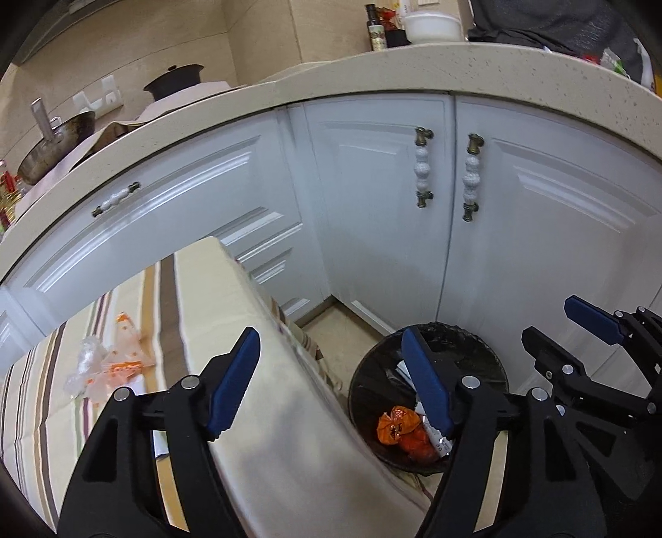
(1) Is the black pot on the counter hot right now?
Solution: I can't tell from the photo whether the pot is hot.
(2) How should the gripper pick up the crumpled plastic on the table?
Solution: Pinch it gently from above, taking care not to catch the tablecloth underneath.
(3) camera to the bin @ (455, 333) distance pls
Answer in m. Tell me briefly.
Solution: The camera is 0.420 m from the bin @ (455, 333).
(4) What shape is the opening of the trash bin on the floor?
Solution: The opening of the trash bin is round.
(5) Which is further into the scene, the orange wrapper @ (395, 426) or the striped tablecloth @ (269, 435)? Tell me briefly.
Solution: The orange wrapper.
